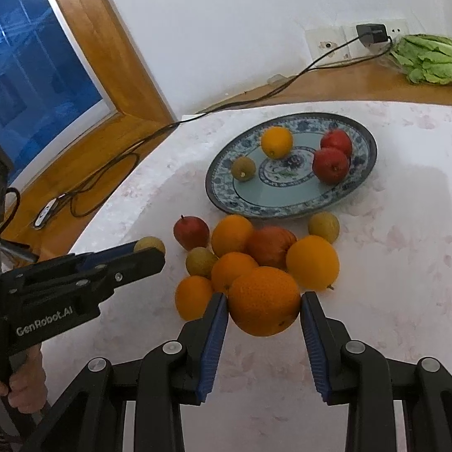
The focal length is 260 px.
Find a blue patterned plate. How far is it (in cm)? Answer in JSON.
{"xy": [284, 189], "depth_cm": 23.7}
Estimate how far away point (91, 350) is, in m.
0.19
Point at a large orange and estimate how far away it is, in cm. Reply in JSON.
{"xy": [263, 298], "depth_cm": 10.8}
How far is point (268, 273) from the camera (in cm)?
11.6
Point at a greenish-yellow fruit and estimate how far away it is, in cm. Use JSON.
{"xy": [323, 225], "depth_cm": 18.0}
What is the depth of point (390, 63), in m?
0.35
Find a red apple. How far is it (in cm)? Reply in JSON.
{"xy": [330, 163], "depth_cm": 20.3}
